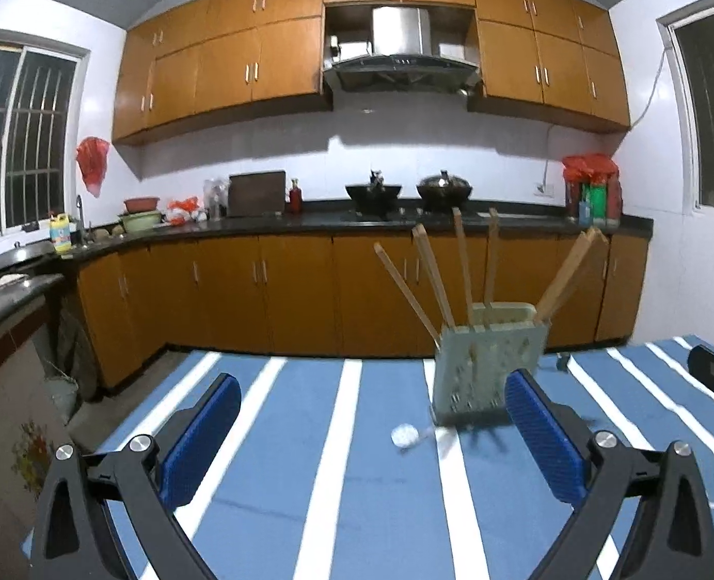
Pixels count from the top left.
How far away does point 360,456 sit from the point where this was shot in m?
0.33 m
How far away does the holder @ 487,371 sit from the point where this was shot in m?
0.35 m
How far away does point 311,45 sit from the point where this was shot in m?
1.40 m
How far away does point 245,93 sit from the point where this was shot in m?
1.51 m
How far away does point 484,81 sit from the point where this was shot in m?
1.39 m
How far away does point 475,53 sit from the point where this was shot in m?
1.42 m
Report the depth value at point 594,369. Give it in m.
0.45 m
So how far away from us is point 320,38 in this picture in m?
1.38 m
